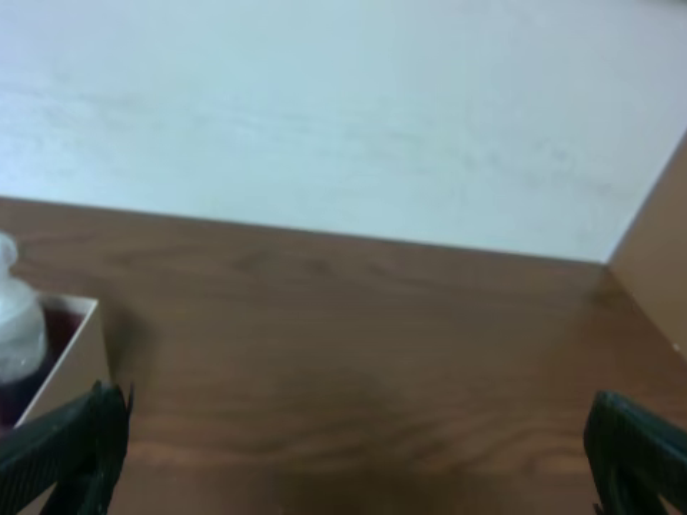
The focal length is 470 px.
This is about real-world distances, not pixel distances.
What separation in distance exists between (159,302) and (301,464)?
0.23 m

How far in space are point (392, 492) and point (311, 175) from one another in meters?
0.39

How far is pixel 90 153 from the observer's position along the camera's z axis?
567mm

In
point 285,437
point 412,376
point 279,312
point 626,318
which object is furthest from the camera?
point 626,318

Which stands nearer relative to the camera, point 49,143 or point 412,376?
point 412,376

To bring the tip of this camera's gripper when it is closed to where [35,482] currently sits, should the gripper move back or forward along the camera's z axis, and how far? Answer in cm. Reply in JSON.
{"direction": "back", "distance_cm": 2.4}

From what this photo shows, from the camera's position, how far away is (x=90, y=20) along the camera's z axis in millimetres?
485

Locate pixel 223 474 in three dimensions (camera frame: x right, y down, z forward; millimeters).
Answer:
(-91, 165, 355)

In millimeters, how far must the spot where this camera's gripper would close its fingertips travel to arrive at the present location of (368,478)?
312

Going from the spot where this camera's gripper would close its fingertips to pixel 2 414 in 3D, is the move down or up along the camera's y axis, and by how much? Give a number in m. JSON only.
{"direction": "down", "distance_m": 0.062}

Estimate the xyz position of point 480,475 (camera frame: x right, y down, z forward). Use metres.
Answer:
(0.116, 0.185, 0.390)

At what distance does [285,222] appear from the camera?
0.65 metres

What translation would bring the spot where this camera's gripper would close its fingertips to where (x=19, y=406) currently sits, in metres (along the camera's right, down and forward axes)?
(-0.205, 0.059, 0.198)

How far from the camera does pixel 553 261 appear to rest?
0.71 m

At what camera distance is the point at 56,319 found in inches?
14.06

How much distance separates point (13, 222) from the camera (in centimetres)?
55.3

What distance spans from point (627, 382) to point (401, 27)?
0.47 m

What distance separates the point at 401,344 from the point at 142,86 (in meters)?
0.41

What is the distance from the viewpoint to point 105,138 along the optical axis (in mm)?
557

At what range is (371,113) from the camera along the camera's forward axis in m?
0.56

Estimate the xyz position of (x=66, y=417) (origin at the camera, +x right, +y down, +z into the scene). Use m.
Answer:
(-0.047, 0.027, 0.079)

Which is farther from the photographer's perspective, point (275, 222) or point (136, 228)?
point (275, 222)

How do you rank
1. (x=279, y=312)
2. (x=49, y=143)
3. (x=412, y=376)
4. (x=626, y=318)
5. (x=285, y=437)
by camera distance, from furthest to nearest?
1. (x=626, y=318)
2. (x=49, y=143)
3. (x=279, y=312)
4. (x=412, y=376)
5. (x=285, y=437)

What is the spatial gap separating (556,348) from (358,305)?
0.784ft

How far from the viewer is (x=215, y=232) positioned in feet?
2.00

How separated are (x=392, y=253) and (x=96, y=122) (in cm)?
40.0

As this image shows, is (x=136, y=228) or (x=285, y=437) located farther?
(x=136, y=228)
